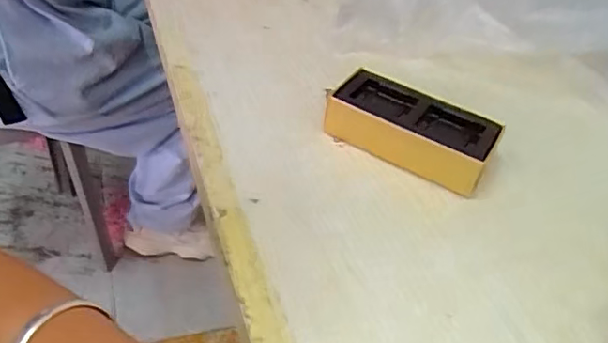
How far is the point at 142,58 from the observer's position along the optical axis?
0.858 m

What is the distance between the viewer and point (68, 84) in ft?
2.565

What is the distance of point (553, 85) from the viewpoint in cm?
48.6

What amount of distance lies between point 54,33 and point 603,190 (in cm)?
69.5

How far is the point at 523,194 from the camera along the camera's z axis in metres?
0.396

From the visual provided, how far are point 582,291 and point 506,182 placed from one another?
0.100 metres

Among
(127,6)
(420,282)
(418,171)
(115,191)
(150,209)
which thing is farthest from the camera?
(115,191)

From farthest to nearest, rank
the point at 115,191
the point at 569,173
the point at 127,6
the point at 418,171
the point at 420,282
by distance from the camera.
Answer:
the point at 115,191, the point at 127,6, the point at 569,173, the point at 418,171, the point at 420,282

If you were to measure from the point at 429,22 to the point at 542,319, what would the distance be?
11.00 inches

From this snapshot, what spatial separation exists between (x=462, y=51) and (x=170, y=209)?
78.1 cm

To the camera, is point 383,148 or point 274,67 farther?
point 274,67

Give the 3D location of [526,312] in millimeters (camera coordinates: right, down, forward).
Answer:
(124, 78, 310)

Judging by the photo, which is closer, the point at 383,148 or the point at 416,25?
the point at 383,148

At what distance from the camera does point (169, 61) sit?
0.462 m

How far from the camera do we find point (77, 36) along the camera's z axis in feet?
2.557

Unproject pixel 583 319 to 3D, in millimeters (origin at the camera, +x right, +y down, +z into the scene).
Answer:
(155, 82, 310)

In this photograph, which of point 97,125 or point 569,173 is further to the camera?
point 97,125

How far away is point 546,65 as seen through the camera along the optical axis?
481 millimetres

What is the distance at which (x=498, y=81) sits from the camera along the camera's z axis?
1.595 ft

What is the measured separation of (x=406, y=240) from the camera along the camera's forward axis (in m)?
0.338

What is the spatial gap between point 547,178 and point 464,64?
0.128 m

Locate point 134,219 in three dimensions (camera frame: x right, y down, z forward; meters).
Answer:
(-0.347, 0.098, 1.138)

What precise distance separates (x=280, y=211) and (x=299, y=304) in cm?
6.9
